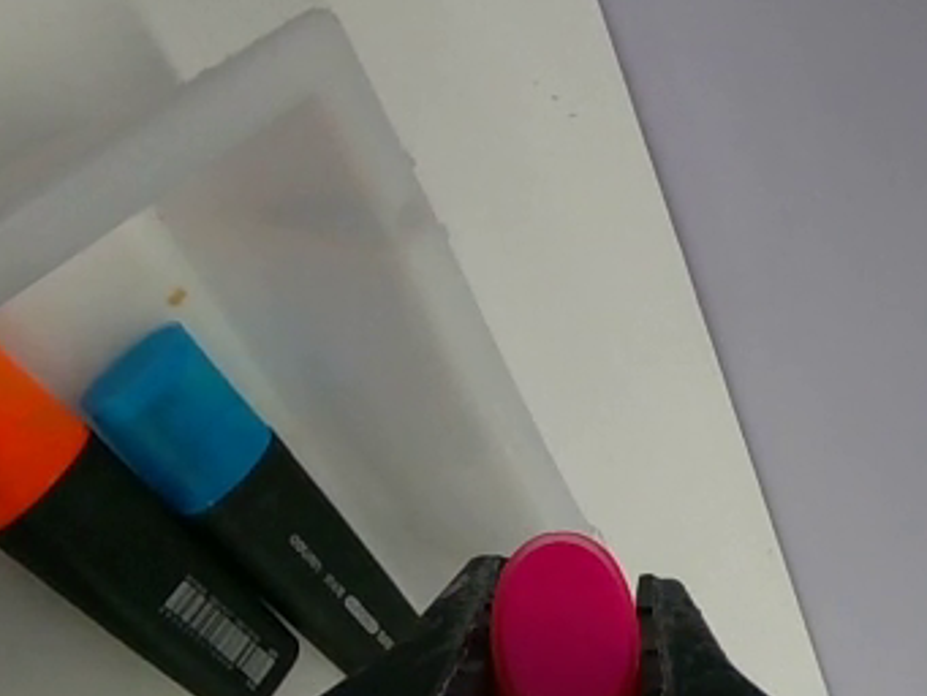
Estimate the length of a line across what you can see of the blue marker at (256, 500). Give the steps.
Physical span ≈ 2.5 cm
Edges: (211, 539), (298, 465)
Apparent span = √((298 - 211)² + (539 - 465)²) = 114 px
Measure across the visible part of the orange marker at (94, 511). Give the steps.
Physical span ≈ 2.6 cm
Edges: (39, 577), (128, 471)
Apparent span = √((128 - 39)² + (577 - 471)²) = 138 px
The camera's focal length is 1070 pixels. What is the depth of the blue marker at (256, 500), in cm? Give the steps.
Depth = focal length · physical span / apparent span = 1070 · 2.5 / 114 = 23.5 cm
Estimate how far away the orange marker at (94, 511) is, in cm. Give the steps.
Depth = focal length · physical span / apparent span = 1070 · 2.6 / 138 = 20.2 cm
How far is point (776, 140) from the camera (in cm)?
30.4
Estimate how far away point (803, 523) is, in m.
0.413
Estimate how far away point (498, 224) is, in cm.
29.6
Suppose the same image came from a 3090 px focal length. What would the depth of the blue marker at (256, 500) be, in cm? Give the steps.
Depth = focal length · physical span / apparent span = 3090 · 2.5 / 114 = 67.8 cm
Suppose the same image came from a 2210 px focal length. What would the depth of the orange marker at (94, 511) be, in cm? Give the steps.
Depth = focal length · physical span / apparent span = 2210 · 2.6 / 138 = 41.6 cm
